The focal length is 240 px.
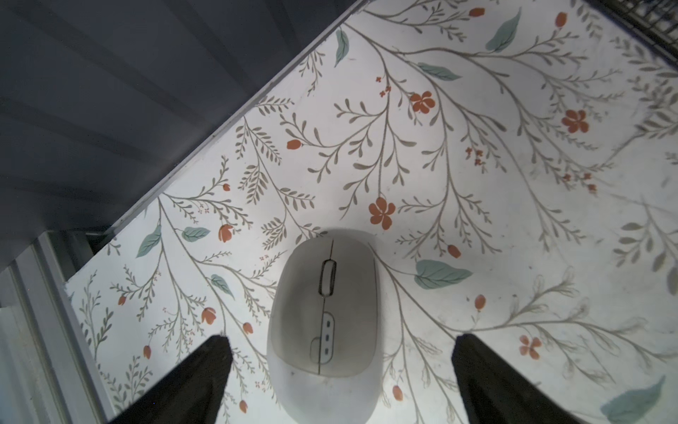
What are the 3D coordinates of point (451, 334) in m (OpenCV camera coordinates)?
(0.067, 0.069, 0.143)

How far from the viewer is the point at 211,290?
0.575 feet

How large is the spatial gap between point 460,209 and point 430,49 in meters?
0.11

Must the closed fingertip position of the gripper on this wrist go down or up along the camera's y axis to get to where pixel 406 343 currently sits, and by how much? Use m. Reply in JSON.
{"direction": "down", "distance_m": 0.026}

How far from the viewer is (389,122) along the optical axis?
16.5 centimetres

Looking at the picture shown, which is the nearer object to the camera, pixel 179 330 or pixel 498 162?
pixel 498 162

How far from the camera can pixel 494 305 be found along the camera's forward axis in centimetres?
14.0

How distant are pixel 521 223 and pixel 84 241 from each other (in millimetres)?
350

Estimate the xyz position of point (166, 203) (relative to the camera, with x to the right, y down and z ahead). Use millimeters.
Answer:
(-139, -5, 191)

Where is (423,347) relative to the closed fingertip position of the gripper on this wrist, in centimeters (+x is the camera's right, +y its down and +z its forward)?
(5.2, 2.8, 5.0)

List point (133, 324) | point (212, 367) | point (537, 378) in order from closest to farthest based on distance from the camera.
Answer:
point (212, 367)
point (537, 378)
point (133, 324)

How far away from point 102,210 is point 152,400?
0.23 meters

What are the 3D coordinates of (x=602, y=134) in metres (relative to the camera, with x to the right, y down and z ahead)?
(0.155, -0.042, 0.140)

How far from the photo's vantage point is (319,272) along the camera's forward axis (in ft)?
0.45

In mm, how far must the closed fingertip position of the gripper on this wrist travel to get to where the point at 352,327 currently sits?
31

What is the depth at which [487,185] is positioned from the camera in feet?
0.49

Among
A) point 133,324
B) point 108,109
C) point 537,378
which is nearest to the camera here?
point 537,378

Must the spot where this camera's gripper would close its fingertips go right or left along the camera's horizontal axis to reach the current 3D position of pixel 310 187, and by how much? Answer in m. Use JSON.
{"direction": "left", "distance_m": 0.020}

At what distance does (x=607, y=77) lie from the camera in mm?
143

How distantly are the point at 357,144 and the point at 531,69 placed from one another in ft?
0.39

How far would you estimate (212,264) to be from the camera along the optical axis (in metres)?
0.18

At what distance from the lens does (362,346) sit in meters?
0.12

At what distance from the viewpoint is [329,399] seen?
4.77 inches

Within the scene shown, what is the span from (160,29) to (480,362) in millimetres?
231

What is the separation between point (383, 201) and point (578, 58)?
14.6cm

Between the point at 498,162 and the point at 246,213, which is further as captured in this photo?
the point at 246,213
